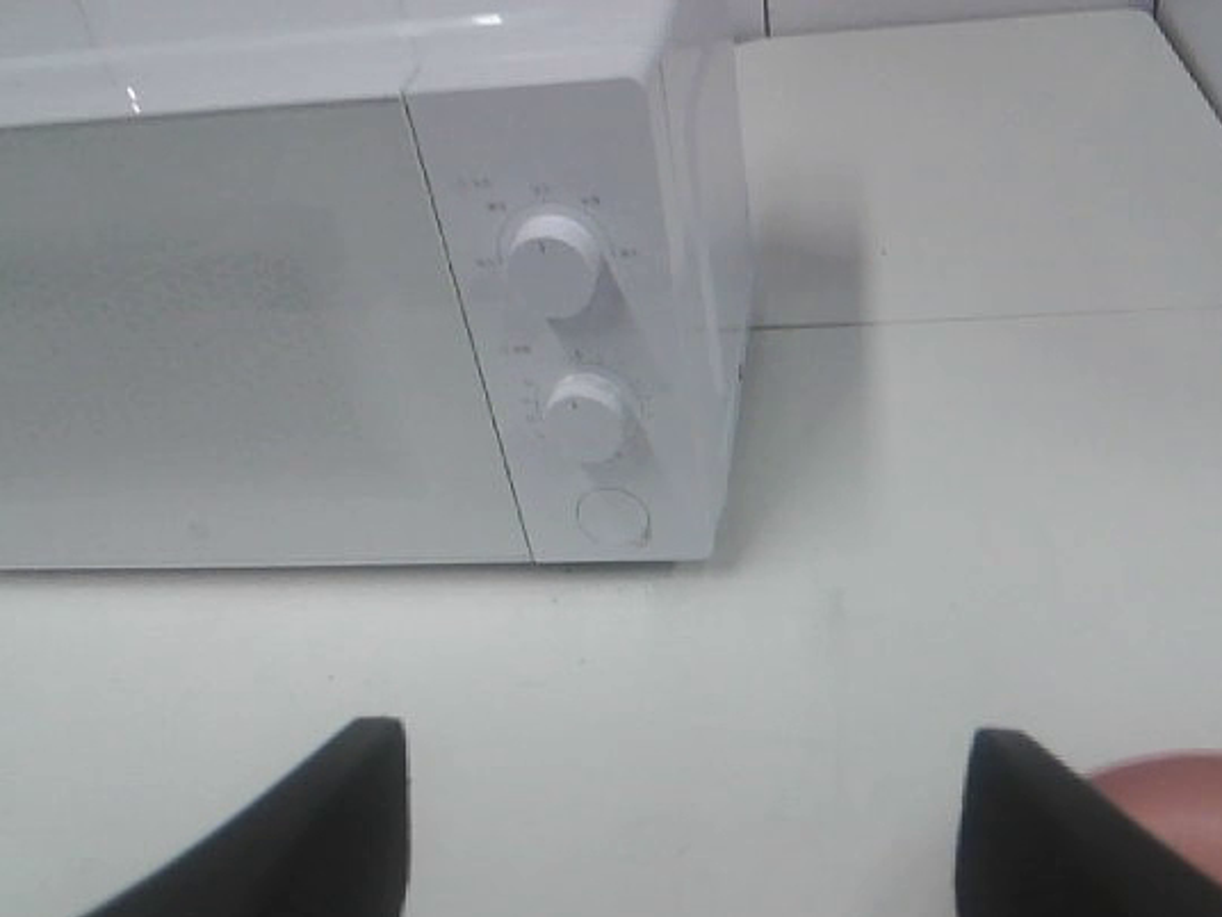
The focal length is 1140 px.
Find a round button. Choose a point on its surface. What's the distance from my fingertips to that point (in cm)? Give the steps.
Where the fingertips would meet: at (693, 804), depth: about 12.0 cm
Round button: at (557, 261), depth: about 43.5 cm
Ahead = object depth - fingertip depth = 43.5 - 12.0 = 31.5 cm
Right of the fingertips: about -5.2 cm
Down from the fingertips: about -12.5 cm
Total distance = sqrt(ahead^2 + right^2 + down^2) = sqrt(31.5^2 + (-5.2)^2 + (-12.5)^2) = 34.3 cm
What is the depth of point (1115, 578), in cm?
52.9
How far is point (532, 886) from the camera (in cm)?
44.4
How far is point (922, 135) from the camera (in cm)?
91.6
